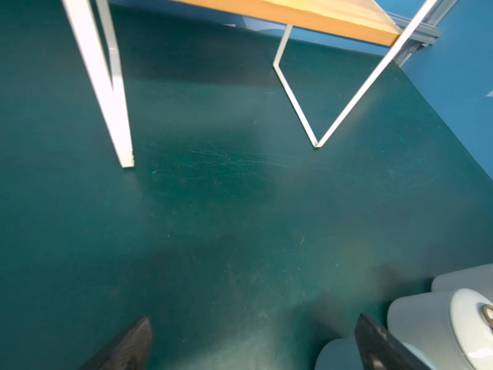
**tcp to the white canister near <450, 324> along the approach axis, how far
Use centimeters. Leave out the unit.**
5.2

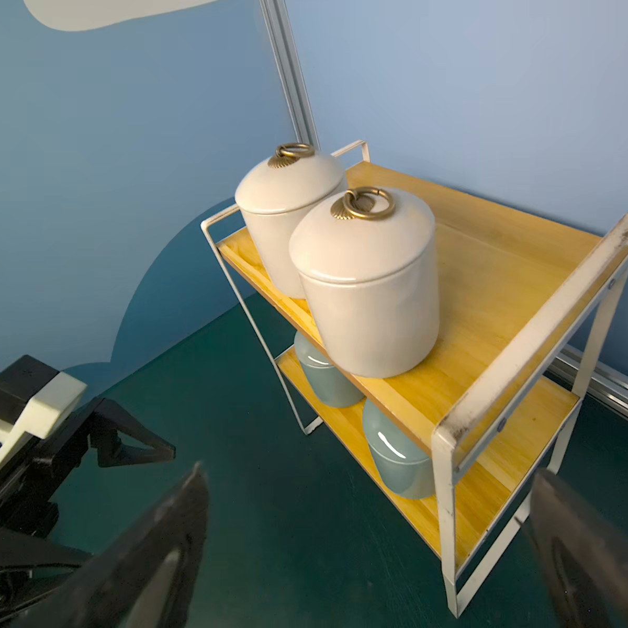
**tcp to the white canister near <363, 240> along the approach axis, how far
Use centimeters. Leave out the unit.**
8.9

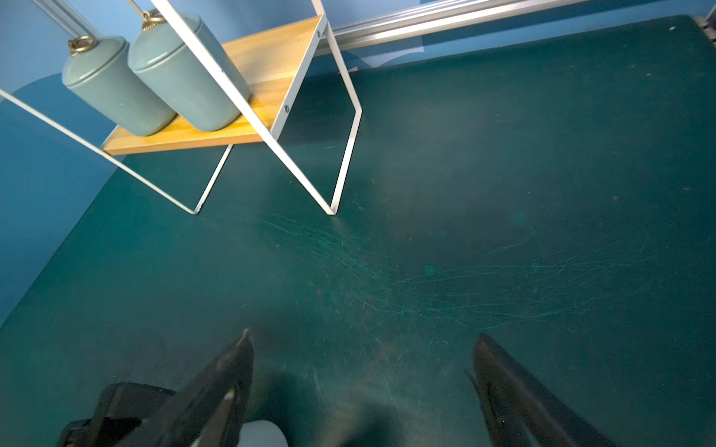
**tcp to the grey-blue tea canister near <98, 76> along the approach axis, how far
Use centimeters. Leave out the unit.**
23.0

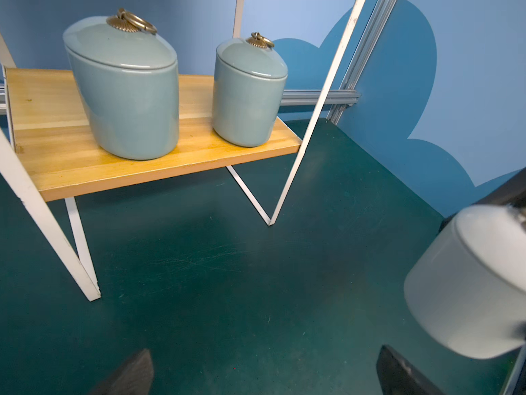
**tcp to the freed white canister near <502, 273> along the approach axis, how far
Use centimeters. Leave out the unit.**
3.1

